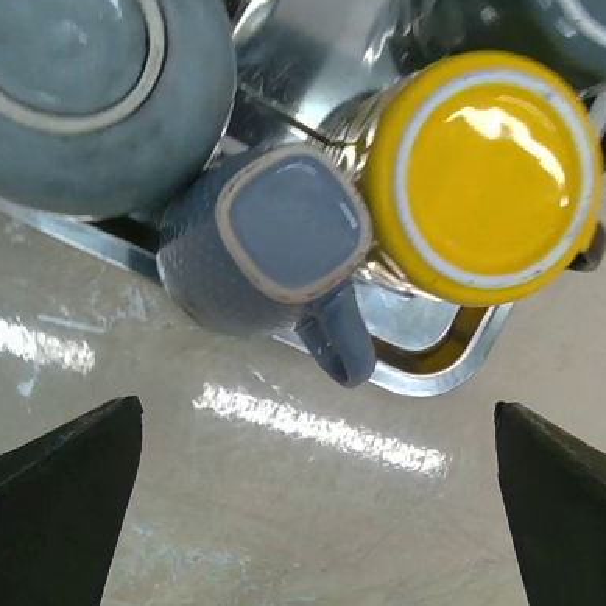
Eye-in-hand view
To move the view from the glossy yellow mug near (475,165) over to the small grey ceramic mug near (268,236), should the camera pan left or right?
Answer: left
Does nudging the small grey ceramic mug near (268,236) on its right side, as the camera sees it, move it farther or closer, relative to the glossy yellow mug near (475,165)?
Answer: farther
